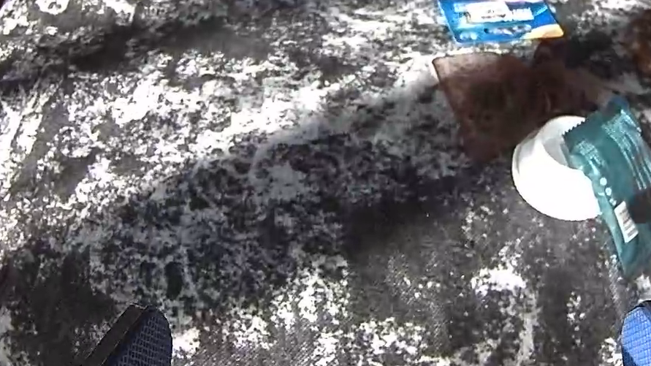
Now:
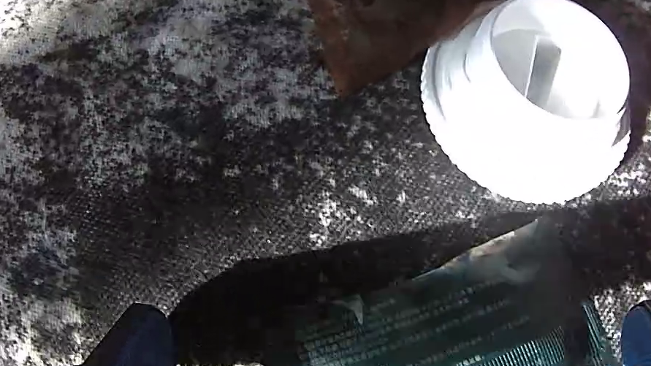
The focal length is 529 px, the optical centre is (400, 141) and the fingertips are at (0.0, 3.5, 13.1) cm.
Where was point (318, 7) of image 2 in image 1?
[460, 122]
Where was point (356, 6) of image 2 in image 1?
[481, 122]
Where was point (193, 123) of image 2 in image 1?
[401, 176]
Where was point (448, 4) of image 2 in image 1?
[526, 119]
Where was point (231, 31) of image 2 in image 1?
[415, 133]
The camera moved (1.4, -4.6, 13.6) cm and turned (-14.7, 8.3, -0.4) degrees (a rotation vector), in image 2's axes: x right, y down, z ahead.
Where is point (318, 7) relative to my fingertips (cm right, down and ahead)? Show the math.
In image 1: (460, 122)
Lens distortion: small
Corrected for the turn = (460, 122) rotated by (14.7, -8.3, 0.4) degrees = (384, -18)
Disparity in x = 384 - 318 = 66 px
Pixels from centre = 384 - 400 = -16 px
Depth = (focal length × move right - pixels from centre × move ahead) / disparity = (529 × 1.4 - (-16) × 13.6) / 66 = (740.6 - (-217.6)) / 66 = 958.2 / 66 = 14.5 cm
Right of the camera = (x - centre x) × depth / focal length = (318 - 400) × 14.5 / 529 = -2.2 cm
Down from the camera = (y - centre y) × depth / focal length = (7 - 141) × 14.5 / 529 = -3.7 cm
From the fingertips = (right, down, depth) - fingertips = (-2.2, -3.7, 14.5) - (0.0, 3.5, 13.1) = (-2.2, -7.2, 1.4) cm
If I closed now, would that point be between the fingertips? no
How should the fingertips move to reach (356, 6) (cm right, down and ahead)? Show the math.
In image 1: (481, 122)
Lens distortion: small
Corrected for the turn = (481, 122) rotated by (14.7, -8.3, 0.4) degrees = (406, -17)
Disparity in x = 406 - 356 = 50 px
Pixels from centre = 406 - 400 = 6 px
Depth = (focal length × move right - pixels from centre × move ahead) / disparity = (529 × 1.4 - 6 × 13.6) / 50 = (740.6 - 81.6) / 50 = 659 / 50 = 13.2 cm
Right of the camera = (x - centre x) × depth / focal length = (356 - 400) × 13.2 / 529 = -1.1 cm
Down from the camera = (y - centre y) × depth / focal length = (6 - 141) × 13.2 / 529 = -3.4 cm
From the fingertips = (right, down, depth) - fingertips = (-1.1, -3.4, 13.2) - (0.0, 3.5, 13.1) = (-1.1, -6.9, 0.1) cm
If I closed now, would that point be between the fingertips? no
